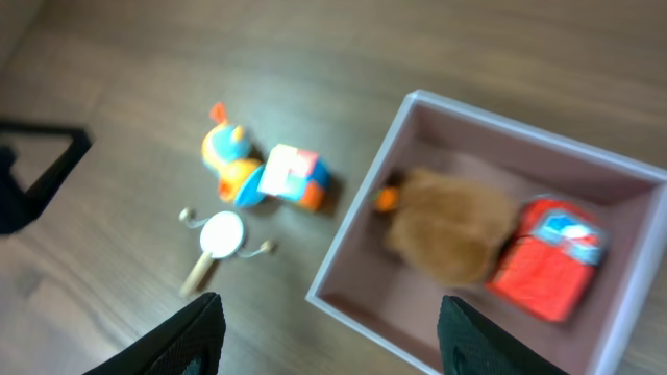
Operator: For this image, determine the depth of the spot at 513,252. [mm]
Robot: 261 mm
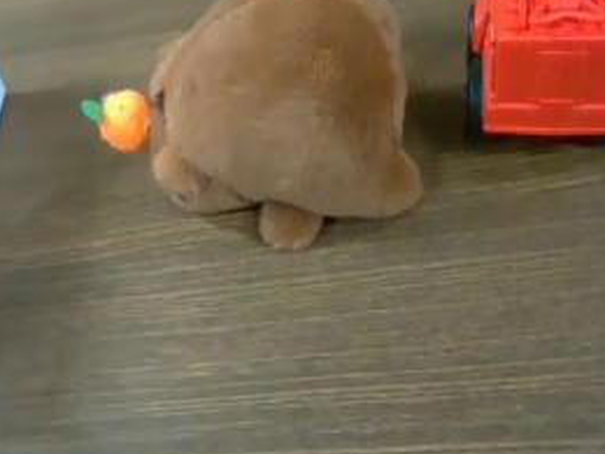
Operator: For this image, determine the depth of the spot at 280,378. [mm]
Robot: 261 mm
